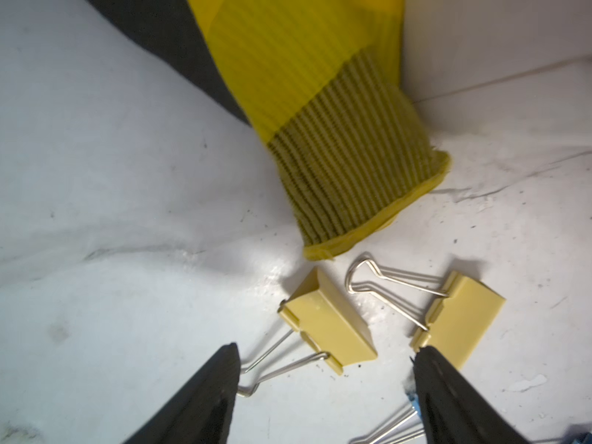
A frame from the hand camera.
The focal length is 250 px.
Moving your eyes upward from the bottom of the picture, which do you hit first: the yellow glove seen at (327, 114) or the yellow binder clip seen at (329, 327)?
The yellow binder clip
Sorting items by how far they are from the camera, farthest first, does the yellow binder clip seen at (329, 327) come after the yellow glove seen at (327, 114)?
No
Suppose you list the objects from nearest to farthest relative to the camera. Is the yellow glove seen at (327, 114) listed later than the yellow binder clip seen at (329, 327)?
No
